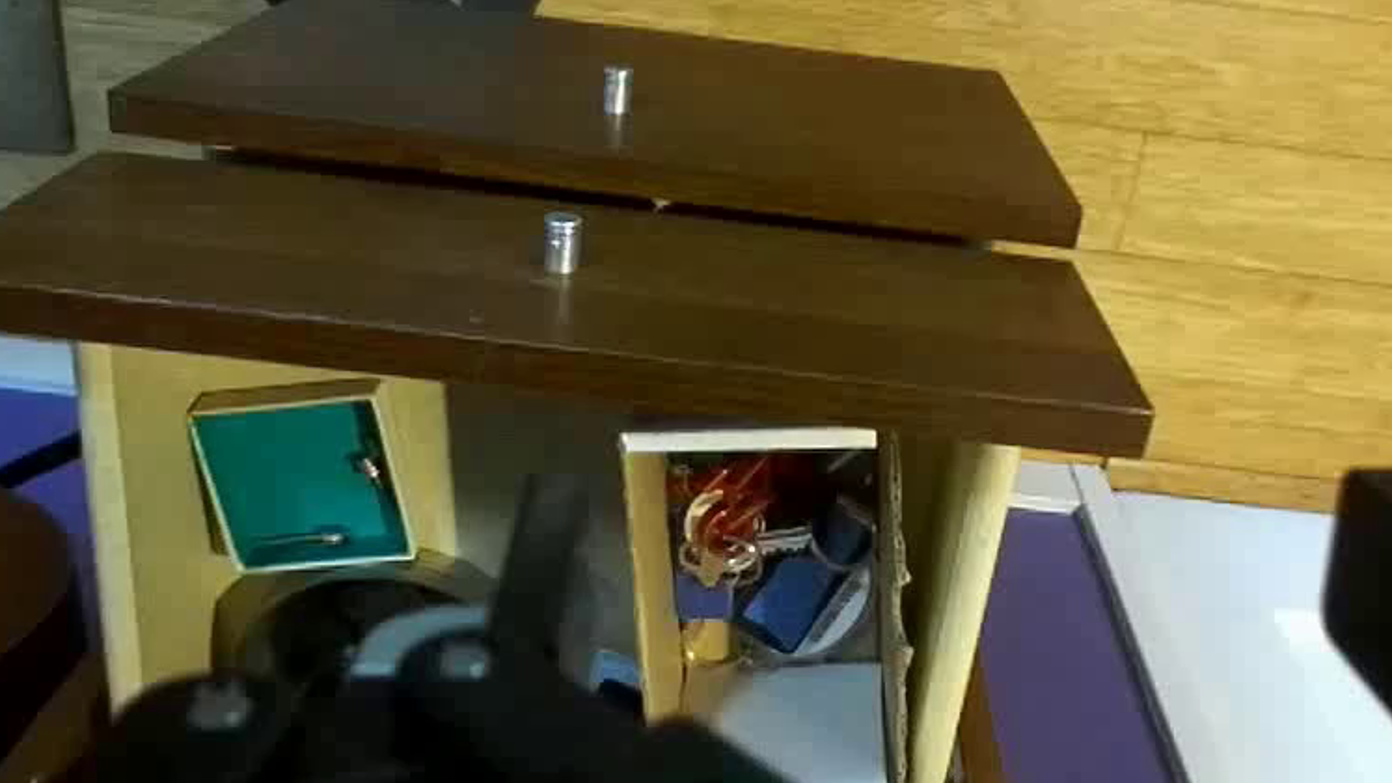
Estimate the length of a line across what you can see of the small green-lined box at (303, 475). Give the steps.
True size ≈ 7.2 cm
Edges: (204, 485), (394, 467)
Size in the image = √((394 − 204)² + (485 − 467)²) = 191 px
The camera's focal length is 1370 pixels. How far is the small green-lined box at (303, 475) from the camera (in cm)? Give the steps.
Distance from the camera = focal length × true size ÷ size in the image = 1370 × 7.2 ÷ 191 = 51.6 cm
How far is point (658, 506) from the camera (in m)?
0.464
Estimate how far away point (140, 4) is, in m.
1.434
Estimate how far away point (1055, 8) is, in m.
1.390
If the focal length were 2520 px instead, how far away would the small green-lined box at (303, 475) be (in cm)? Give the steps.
Distance from the camera = focal length × true size ÷ size in the image = 2520 × 7.2 ÷ 191 = 95.0 cm
